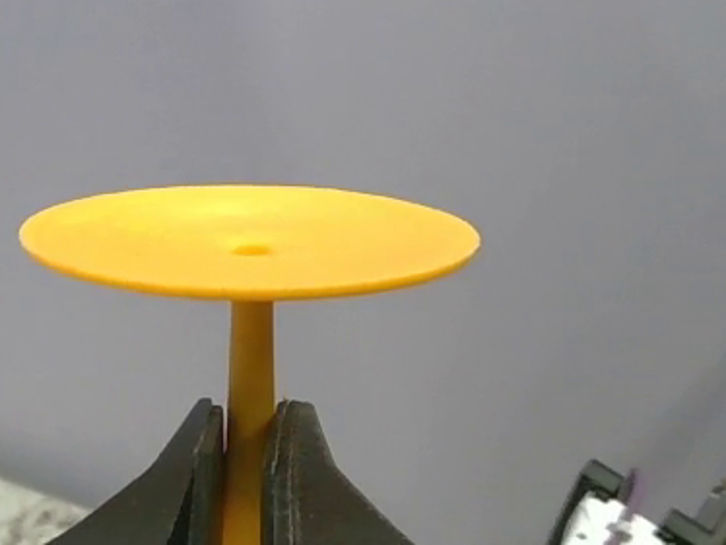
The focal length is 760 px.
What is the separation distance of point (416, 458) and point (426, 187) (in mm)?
334

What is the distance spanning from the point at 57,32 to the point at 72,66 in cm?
3.6

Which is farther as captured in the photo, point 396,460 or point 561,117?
point 396,460

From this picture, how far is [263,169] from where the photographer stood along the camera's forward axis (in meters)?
0.784

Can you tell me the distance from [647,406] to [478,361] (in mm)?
191

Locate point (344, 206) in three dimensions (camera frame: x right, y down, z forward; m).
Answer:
(-0.004, -0.013, 0.150)

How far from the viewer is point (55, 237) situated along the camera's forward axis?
0.398ft

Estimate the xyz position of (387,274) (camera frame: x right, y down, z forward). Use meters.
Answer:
(0.003, 0.000, 0.112)

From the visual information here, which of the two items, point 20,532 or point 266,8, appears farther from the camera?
point 20,532

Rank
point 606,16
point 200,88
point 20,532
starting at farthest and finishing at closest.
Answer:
1. point 20,532
2. point 200,88
3. point 606,16

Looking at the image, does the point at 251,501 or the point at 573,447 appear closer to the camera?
the point at 251,501

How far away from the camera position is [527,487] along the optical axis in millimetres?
913

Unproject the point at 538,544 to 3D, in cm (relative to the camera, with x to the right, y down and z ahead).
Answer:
(21.6, 33.6, 94.0)

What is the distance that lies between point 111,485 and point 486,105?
0.671 metres

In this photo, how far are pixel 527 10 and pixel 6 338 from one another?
0.695 meters

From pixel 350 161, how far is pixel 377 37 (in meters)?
0.120

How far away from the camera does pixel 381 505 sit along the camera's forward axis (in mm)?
940

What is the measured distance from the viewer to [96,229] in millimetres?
128

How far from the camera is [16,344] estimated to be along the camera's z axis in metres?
0.909

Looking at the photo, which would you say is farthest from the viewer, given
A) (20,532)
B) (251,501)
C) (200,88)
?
(20,532)

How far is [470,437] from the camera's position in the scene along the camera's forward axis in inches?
35.07

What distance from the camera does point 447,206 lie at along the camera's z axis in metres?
0.783

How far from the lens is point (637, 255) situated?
2.593 feet
